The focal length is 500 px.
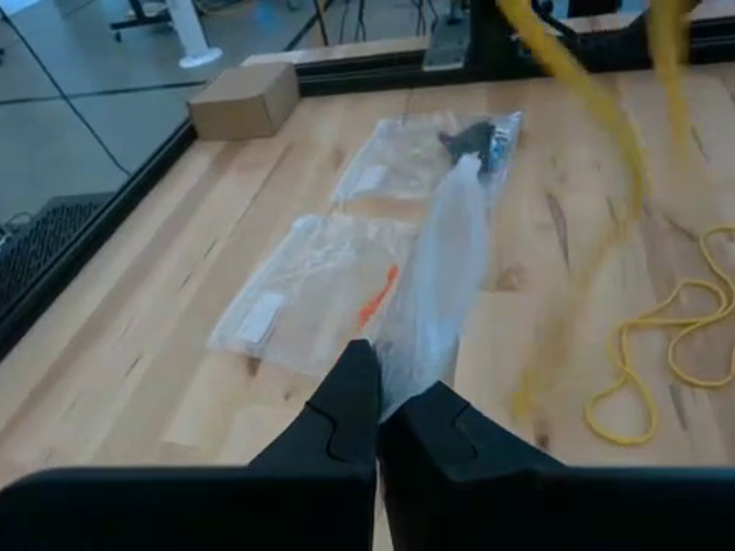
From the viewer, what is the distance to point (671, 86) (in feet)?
1.644

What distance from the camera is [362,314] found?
1.170 feet

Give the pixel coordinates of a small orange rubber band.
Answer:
[369, 308]

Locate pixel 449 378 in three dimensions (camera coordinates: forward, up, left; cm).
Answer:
(31.2, -6.4, -5.0)

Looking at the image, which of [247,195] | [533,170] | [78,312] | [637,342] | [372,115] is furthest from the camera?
[372,115]

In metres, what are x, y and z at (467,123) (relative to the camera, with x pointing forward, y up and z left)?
(0.524, 0.157, -0.102)

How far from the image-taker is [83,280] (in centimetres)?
44.4

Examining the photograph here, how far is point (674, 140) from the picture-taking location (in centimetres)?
45.9

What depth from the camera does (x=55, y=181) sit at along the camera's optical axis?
2302 millimetres

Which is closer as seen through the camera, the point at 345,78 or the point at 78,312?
the point at 78,312

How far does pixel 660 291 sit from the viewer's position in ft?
1.109

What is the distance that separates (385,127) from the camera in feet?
1.809

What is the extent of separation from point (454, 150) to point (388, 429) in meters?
0.433

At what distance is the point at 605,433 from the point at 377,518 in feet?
0.422

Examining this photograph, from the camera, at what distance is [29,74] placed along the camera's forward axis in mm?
3777

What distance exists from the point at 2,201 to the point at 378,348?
9.196ft

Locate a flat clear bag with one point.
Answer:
(291, 293)

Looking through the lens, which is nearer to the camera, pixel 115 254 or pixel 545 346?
pixel 545 346

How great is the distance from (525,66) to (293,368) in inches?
18.08
